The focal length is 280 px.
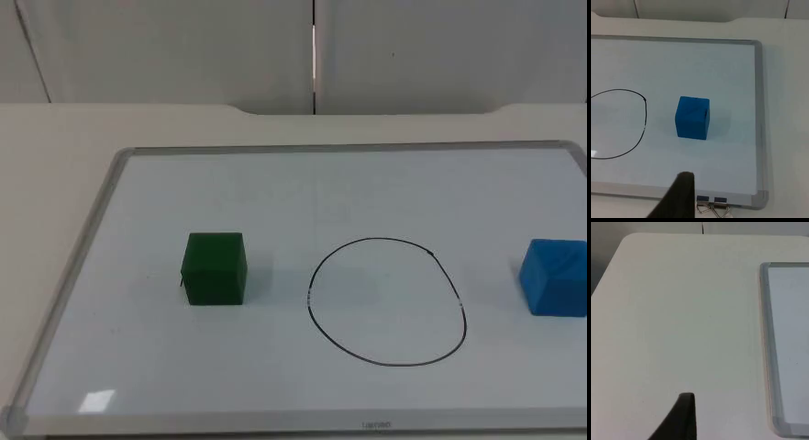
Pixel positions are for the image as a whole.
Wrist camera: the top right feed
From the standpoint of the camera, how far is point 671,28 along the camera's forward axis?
70.1cm

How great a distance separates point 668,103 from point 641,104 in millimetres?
49

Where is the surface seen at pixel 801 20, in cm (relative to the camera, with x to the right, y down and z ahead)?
(25.5, -22.3, 70.2)

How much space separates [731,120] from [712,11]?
38.0 centimetres

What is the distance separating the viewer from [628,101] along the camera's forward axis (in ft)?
1.747

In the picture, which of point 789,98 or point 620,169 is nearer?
point 620,169

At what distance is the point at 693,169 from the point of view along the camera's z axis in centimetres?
42.9

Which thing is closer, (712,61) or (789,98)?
(789,98)

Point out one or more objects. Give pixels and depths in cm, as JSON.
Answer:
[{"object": "blue cube", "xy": [692, 116], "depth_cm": 42.9}]

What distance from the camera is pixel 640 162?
44.2 centimetres

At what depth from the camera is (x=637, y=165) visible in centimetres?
43.9

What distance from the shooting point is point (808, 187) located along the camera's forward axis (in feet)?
1.333

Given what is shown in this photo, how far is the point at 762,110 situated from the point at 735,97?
57 mm

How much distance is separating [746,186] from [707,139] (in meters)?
0.104

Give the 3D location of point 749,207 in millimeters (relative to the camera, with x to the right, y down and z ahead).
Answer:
(70, 140, 388)

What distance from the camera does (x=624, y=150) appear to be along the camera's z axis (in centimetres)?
46.0

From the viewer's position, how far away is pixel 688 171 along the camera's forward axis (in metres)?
0.427

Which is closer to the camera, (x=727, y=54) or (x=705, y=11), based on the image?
(x=727, y=54)
